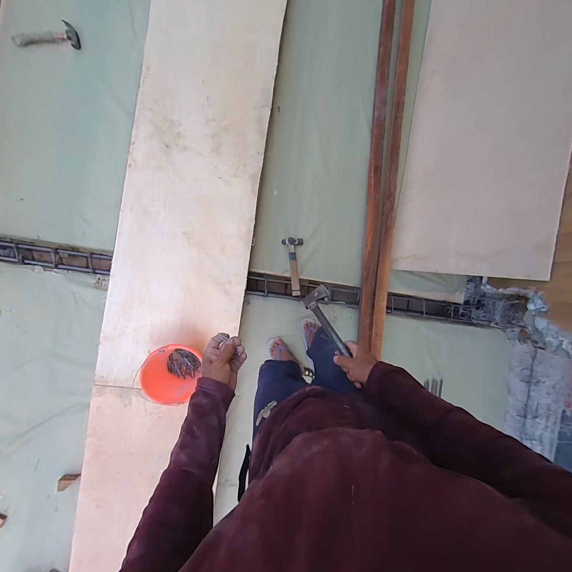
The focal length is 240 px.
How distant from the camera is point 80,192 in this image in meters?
1.158

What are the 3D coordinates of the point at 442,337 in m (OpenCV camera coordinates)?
(0.866, 0.287, 1.335)

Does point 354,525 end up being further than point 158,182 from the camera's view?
No

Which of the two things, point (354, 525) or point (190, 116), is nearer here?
point (354, 525)

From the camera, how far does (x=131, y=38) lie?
1171mm

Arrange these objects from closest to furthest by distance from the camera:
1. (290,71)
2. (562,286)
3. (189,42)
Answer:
(562,286) → (189,42) → (290,71)

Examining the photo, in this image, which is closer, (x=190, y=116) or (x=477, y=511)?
(x=477, y=511)

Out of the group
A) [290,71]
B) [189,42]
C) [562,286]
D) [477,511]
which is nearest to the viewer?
[477,511]

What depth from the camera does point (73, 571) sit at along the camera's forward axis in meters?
0.981

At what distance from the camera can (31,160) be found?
1148 mm

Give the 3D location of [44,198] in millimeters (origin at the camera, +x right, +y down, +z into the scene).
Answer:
(-1163, -421, 1160)

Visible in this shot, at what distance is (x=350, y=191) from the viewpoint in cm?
133.5

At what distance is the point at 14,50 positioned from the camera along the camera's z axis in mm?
1120

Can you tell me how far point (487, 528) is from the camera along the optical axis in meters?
0.163

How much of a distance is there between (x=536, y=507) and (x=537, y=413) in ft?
5.554

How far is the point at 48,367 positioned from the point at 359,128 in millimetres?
1984

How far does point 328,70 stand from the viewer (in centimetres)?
117.4

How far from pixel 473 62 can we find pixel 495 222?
723 millimetres

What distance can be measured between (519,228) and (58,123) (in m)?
2.083

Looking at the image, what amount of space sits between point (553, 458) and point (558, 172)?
1.387 meters

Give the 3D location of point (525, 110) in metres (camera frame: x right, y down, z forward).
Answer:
(0.923, -0.675, 0.928)

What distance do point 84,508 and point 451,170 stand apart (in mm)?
2200

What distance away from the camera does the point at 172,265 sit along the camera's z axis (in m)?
1.080
